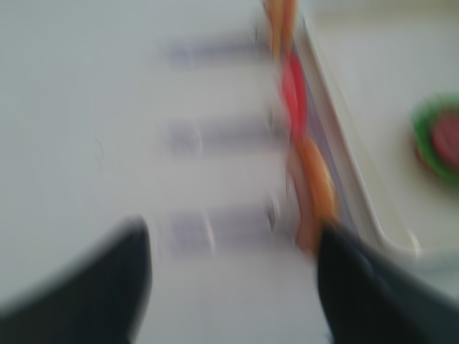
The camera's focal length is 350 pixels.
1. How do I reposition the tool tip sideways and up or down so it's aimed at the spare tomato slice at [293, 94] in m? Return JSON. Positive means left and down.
{"left_m": -0.061, "down_m": -0.003}
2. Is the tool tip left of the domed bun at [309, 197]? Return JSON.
{"estimate": true}
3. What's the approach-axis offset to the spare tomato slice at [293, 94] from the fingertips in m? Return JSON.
{"estimate_m": 0.228}
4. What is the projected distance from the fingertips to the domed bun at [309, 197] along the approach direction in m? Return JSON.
{"estimate_m": 0.118}
